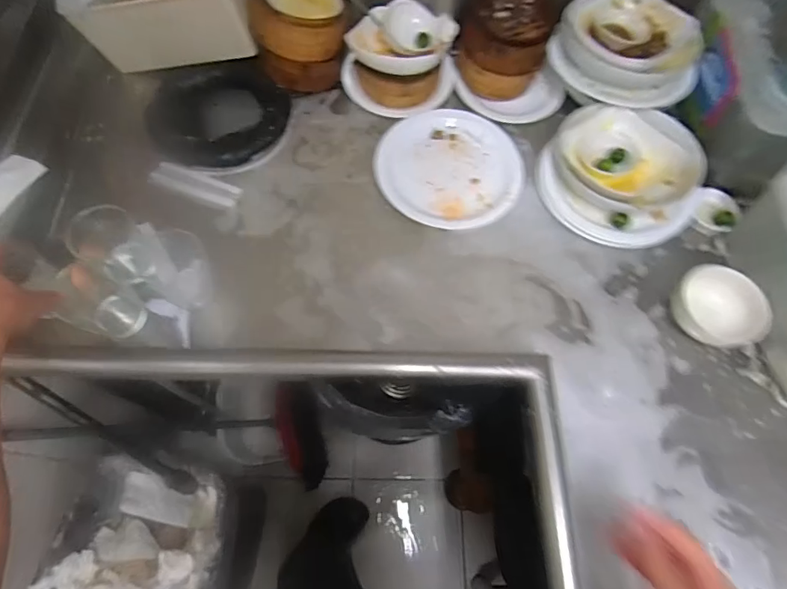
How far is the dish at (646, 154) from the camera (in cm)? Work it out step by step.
Edge pixels: (551, 145), (706, 162)
Actual size: about 24.1 cm
Size in pixels = sqrt((706 - 551)^2 + (162 - 145)^2) = 156 px
Focal length: about 460 px
Depth = focal length * actual size / size in pixels = 460 * 24.1 / 156 = 71.1 cm
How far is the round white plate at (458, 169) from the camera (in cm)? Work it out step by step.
Edge pixels: (372, 169), (524, 169)
Actual size: about 24.2 cm
Size in pixels = 524 - 372 = 152 px
Depth = focal length * actual size / size in pixels = 460 * 24.2 / 152 = 73.2 cm
